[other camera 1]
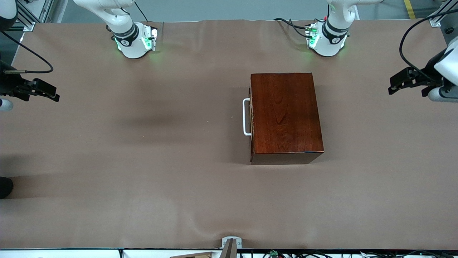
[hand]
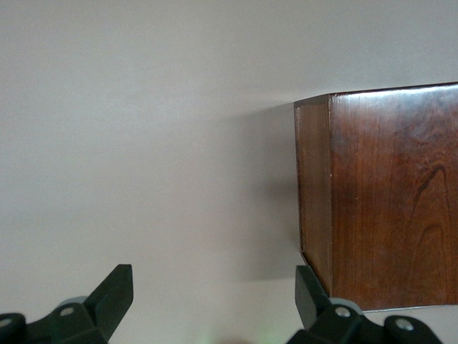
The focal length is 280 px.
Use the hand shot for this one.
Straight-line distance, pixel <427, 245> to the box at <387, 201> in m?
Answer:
0.098 m
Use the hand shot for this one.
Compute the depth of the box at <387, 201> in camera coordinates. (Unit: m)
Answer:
0.406 m
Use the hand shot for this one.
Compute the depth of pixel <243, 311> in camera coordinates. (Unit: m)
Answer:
0.680 m
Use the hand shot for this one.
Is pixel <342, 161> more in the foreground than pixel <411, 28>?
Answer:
yes
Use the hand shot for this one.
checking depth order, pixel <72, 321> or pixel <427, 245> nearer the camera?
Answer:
pixel <72, 321>
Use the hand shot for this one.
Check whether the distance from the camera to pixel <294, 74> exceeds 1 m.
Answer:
no
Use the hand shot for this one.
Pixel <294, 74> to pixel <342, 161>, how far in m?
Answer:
0.261 m
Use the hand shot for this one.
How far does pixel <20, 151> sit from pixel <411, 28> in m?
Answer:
0.859 m
